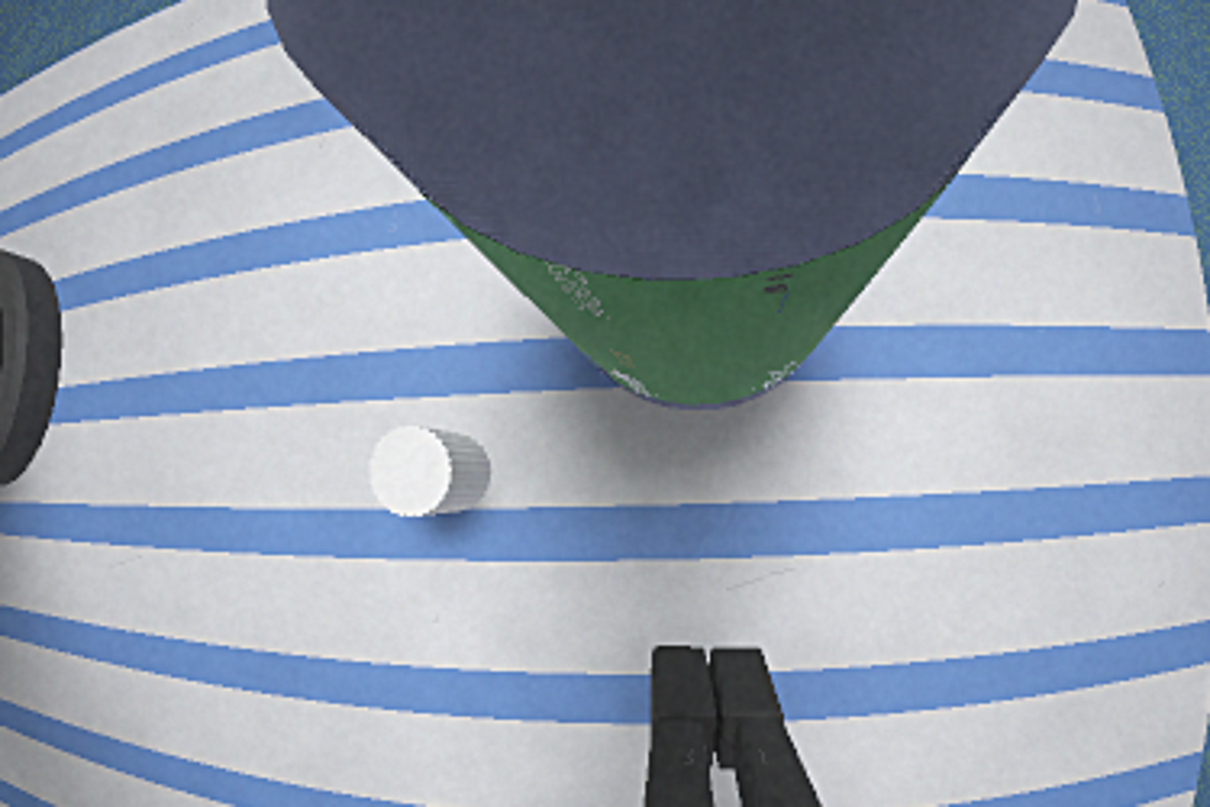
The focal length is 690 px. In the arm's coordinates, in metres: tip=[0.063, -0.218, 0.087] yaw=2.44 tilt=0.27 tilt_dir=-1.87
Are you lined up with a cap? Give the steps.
Cap: at (427, 472)
Going straight down, the gripper lands at: (705, 626)
Error right in the picture ≈ -0.058 m
Error up in the picture ≈ 0.033 m
Picture right, in the arm's axes = (cos(yaw), sin(yaw)) = (cos(2.44), sin(2.44)) = (-0.764, 0.645)
Picture up, in the arm's axes = (-sin(yaw), cos(yaw)) = (-0.645, -0.764)
Move = error right × picture right + error up × picture up = -0.058 × (-0.764, 0.645) + 0.033 × (-0.645, -0.764) = (0.023, -0.063) m
Goal = tip + move = (0.063, -0.218) + (0.023, -0.063) = (0.086, -0.281) m
Length of the move = √(0.023² + (-0.063)²) = 0.067 m
Lined up (within 0.02 m)? 0.067 ≥ 0.02, so no
